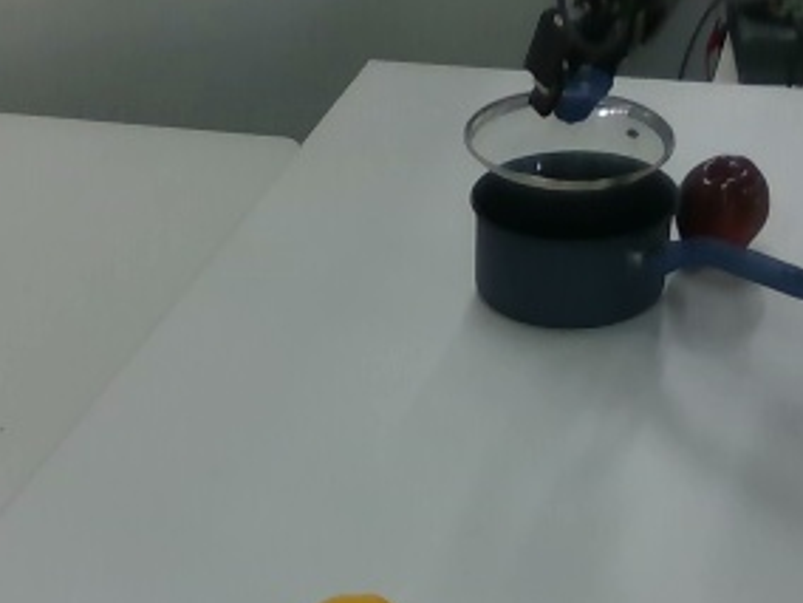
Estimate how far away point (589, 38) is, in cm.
131.1
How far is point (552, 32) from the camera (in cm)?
128.4
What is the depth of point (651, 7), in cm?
127.3
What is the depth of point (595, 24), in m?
1.294
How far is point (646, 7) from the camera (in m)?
1.271
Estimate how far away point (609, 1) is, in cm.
127.1
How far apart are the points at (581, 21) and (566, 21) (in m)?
0.015
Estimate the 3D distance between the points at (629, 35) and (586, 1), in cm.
7.0
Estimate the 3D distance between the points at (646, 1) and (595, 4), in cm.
3.7
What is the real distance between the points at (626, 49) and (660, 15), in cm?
3.6
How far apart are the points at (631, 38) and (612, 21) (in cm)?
4.8
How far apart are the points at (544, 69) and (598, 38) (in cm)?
4.5
